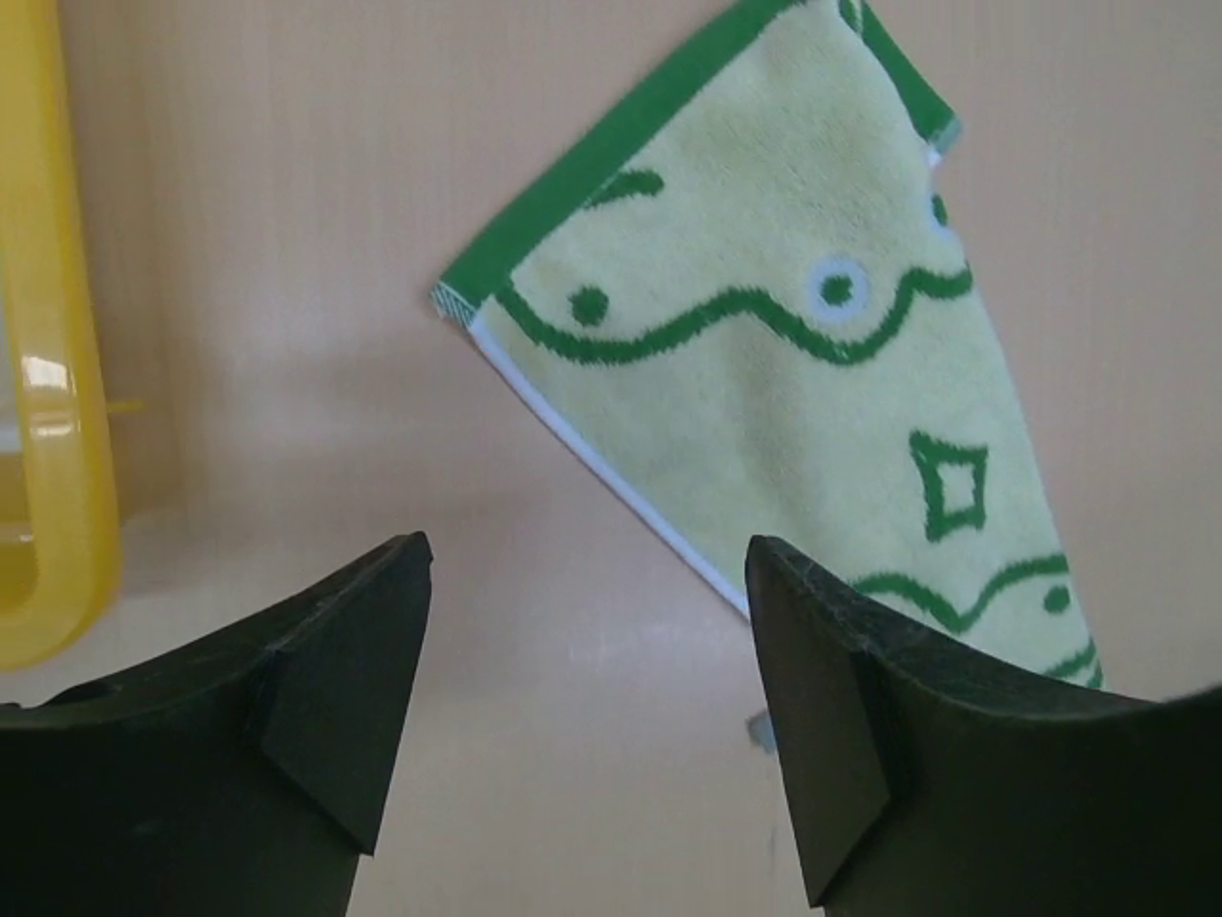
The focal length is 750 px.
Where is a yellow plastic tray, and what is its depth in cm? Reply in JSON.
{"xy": [58, 486], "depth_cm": 14.6}
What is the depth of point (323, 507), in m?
0.22
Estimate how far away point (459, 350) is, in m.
0.22
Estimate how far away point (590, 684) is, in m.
0.25
